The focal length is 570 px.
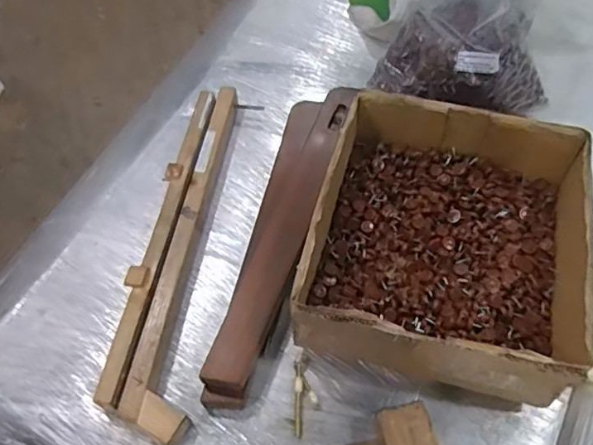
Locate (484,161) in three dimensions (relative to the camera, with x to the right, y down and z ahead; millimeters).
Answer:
(248, -81, 742)

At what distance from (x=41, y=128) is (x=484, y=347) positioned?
1.657 meters

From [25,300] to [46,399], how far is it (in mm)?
149

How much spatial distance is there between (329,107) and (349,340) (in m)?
0.327

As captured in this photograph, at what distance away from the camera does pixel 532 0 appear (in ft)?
2.868

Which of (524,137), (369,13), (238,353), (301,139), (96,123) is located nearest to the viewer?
(238,353)

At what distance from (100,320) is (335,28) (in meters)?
0.608

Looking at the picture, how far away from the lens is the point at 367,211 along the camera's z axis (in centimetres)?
71.5

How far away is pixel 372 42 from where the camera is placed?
3.099 ft

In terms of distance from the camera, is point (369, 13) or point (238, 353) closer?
point (238, 353)

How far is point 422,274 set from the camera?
26.87 inches

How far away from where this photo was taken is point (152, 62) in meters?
1.836

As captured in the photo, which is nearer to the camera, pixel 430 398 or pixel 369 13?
pixel 430 398

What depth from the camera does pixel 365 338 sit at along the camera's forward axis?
0.667 metres

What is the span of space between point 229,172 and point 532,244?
409 mm

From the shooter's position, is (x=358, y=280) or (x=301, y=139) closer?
(x=358, y=280)

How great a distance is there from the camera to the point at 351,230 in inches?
27.66

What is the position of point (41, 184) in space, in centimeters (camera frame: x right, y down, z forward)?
(-74.6, -11.2, 166.0)

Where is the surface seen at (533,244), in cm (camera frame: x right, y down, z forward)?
(28.8, 2.6, 68.6)

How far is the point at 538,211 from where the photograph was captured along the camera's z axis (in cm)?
70.5

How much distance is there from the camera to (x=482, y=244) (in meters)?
0.691

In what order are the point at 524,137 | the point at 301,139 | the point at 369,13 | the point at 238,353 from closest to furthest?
the point at 238,353 → the point at 524,137 → the point at 301,139 → the point at 369,13

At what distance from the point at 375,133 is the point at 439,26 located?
0.585 feet
